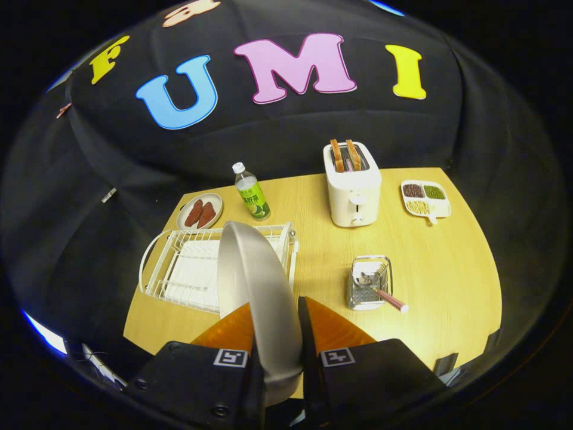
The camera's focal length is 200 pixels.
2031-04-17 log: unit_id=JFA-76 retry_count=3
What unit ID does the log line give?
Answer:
JFA-76
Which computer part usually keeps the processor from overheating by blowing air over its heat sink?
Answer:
A cooling fan
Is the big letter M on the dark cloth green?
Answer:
No, the big letter M is pink-purple.
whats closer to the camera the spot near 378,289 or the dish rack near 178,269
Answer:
the spot near 378,289
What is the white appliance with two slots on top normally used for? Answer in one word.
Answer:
Toasting
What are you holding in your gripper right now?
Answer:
A pale, curved, dish-like object
